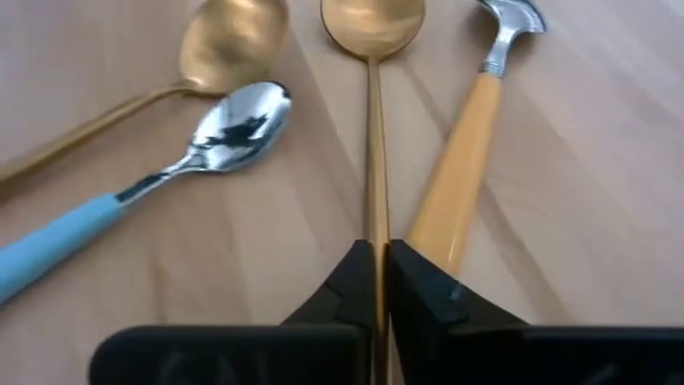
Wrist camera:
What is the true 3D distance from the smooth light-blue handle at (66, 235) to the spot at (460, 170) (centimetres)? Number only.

12.8

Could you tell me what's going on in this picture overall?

Several utensils with gold or silver metal parts are spread out on a light wood-grain surface, seen from a close, slightly blurry view. Some are all gold-colored, while others have colored handles. A black gripper reaches in from the bottom of the view.

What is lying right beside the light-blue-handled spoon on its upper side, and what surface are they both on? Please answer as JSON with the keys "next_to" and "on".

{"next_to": "gold-colored spoon", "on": "light wood-grain surface"}

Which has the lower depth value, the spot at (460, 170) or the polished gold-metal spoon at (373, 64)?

spot at (460, 170)

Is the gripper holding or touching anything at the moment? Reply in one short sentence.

The gripper's black jaws appear to be around the long handle of a gold-colored spoon.

